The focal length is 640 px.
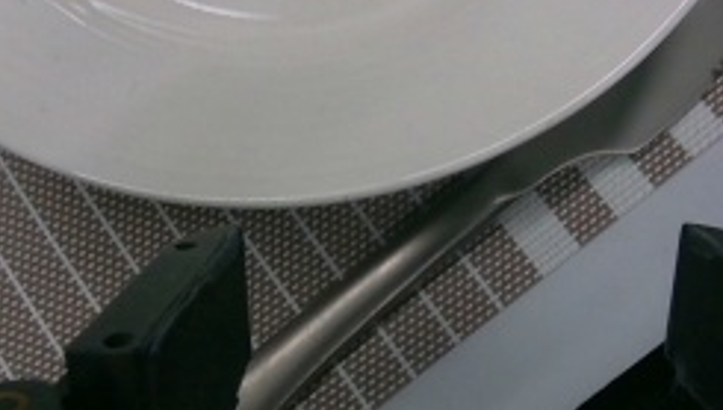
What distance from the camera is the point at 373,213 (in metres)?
0.154

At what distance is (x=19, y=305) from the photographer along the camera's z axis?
159mm

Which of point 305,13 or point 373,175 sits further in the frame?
point 305,13

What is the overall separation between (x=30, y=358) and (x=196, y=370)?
0.321 feet

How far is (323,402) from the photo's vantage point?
0.150 m

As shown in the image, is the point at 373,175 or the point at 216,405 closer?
the point at 216,405

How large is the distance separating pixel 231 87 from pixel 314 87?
0.056 feet

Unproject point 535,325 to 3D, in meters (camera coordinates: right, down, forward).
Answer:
(0.041, 0.028, 0.147)

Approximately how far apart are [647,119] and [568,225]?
32mm

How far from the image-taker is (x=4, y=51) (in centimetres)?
13.5

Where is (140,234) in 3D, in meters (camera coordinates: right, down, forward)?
(-0.053, 0.007, 0.159)

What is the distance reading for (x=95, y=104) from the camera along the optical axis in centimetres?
13.2

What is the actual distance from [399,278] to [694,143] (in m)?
0.078

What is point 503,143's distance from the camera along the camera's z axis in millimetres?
120

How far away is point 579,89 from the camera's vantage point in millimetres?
119

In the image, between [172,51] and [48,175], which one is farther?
[48,175]

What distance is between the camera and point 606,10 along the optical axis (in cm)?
12.5

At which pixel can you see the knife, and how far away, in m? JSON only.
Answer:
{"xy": [547, 160], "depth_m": 0.150}
